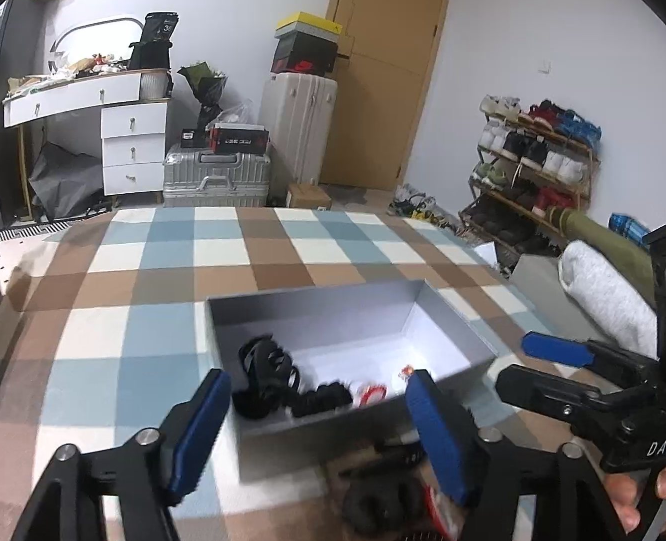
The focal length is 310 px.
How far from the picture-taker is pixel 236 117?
141.8cm

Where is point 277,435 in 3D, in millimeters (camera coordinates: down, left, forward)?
(73, 24, 121)

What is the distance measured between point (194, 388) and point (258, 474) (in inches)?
3.10

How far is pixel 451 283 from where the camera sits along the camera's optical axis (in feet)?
1.33

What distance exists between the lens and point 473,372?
0.592ft

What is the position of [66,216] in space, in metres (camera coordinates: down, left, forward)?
(-0.320, 1.352, 1.117)

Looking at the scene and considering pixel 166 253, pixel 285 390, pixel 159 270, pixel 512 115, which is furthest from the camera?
pixel 512 115

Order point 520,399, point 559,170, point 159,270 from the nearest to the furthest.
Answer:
point 520,399, point 159,270, point 559,170

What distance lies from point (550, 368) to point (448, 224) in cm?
162.5

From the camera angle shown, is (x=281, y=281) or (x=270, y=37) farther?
(x=270, y=37)

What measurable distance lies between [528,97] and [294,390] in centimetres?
195.5

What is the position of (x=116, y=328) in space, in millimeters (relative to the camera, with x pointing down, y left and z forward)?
(45, 181, 207)

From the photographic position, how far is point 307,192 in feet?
4.75

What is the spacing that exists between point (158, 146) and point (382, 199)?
154.6cm

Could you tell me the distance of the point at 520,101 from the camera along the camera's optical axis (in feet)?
4.03

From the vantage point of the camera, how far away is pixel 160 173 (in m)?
1.30

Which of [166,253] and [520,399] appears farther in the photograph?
[166,253]

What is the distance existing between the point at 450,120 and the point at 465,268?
189.4 centimetres

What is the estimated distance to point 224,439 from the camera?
0.16 metres

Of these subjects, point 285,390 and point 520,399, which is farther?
point 285,390

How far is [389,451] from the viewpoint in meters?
0.17

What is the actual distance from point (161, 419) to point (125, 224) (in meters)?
0.31

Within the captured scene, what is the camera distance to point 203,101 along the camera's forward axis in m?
1.41
